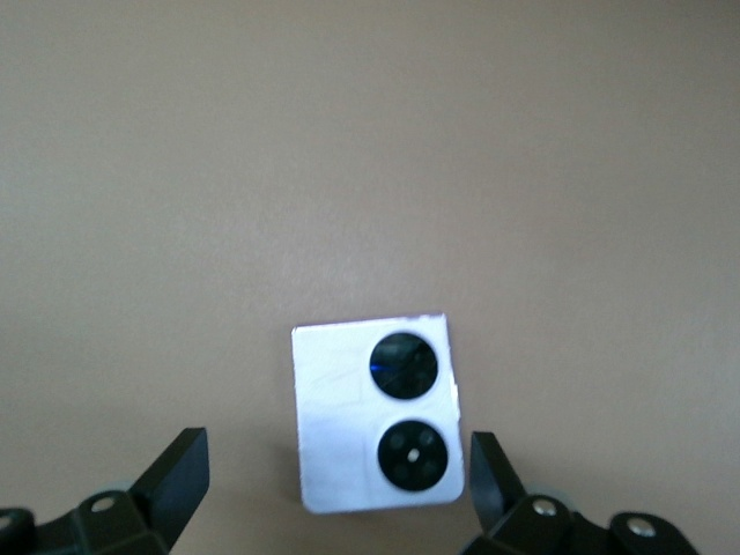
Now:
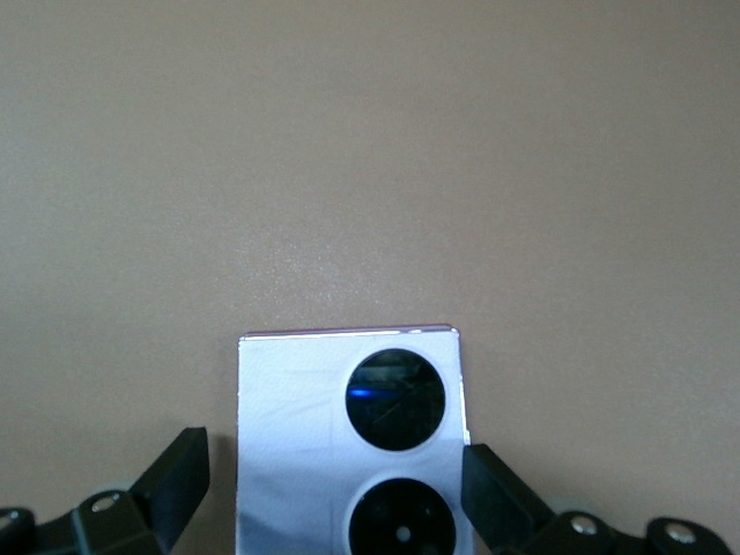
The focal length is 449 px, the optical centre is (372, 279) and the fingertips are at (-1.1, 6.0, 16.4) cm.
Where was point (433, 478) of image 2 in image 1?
[431, 418]
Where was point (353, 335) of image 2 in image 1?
[371, 324]
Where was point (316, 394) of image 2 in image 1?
[348, 365]
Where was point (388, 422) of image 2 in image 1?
[400, 381]
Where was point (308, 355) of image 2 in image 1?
[341, 339]
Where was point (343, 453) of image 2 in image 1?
[370, 404]
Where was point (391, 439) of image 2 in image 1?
[402, 392]
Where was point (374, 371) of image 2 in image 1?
[388, 347]
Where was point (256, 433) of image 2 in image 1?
[309, 393]
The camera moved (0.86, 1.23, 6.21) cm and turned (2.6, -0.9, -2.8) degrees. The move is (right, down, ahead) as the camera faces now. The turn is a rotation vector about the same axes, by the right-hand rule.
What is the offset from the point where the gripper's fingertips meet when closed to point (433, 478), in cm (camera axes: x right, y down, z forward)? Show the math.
Same point in image 1: (431, 418)
Lens distortion: small
With the camera's turn undone = (431, 418) rotated by (-2.6, 0.9, 2.8) degrees = (432, 444)
Disparity in y = 444 - 478 = -34 px
Pixels from centre = 444 - 279 = 165 px
Depth = (focal length × move down - pixels from centre × move ahead) / disparity = (449 × 1.23 - 165 × 6.21) / (-34) = (552.27 - 1024.65) / (-34) = -472.38 / (-34) = 13.9 cm
Right of the camera = (x - centre x) × depth / focal length = (433 - 372) × 13.9 / 449 = 1.9 cm
Down from the camera = (y - centre y) × depth / focal length = (478 - 279) × 13.9 / 449 = 6.2 cm
From the fingertips = (right, down, depth) - fingertips = (1.9, 6.2, 13.9) - (-1.1, 6.0, 16.4) = (3.0, 0.2, -2.5) cm
Is that point where the fingertips would close? maybe
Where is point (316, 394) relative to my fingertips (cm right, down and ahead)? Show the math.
Same point in image 1: (348, 365)
Lens distortion: small
With the camera's turn undone = (348, 365) rotated by (-2.6, 0.9, 2.8) degrees = (350, 385)
Disparity in x = 350 - 316 = 34 px
Pixels from centre = 350 - 372 = -22 px
Depth = (focal length × move right - pixels from centre × move ahead) / disparity = (449 × 0.86 - (-22) × 6.21) / 34 = (386.14 - (-136.62)) / 34 = 522.76 / 34 = 15.4 cm
Right of the camera = (x - centre x) × depth / focal length = (316 - 372) × 15.4 / 449 = -1.9 cm
Down from the camera = (y - centre y) × depth / focal length = (394 - 279) × 15.4 / 449 = 3.9 cm
From the fingertips = (right, down, depth) - fingertips = (-1.9, 3.9, 15.4) - (-1.1, 6.0, 16.4) = (-0.8, -2.1, -1.0) cm
Is that point where the fingertips would close? no
